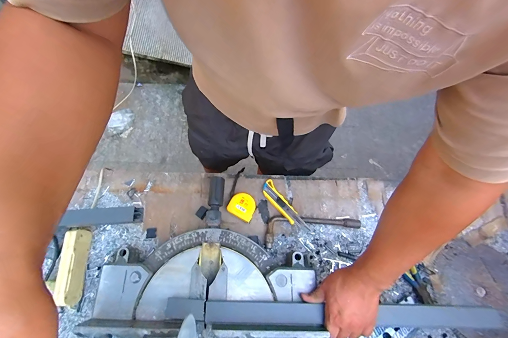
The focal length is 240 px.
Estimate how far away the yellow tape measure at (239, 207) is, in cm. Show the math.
Endpoints: (230, 199), (254, 213)
True size ≈ 7.3 cm
Size in the image = √((254 − 230)² + (213 − 199)²) = 28 px
Distance = focal length × true size / size in the image = 240 × 7.3 / 28 = 62.6 cm
